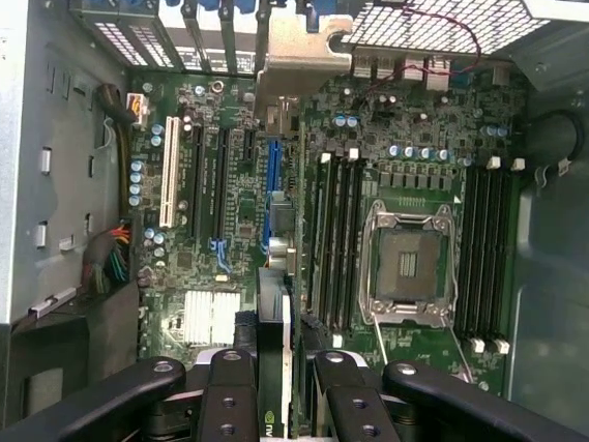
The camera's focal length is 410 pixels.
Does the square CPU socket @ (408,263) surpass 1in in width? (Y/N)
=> Y
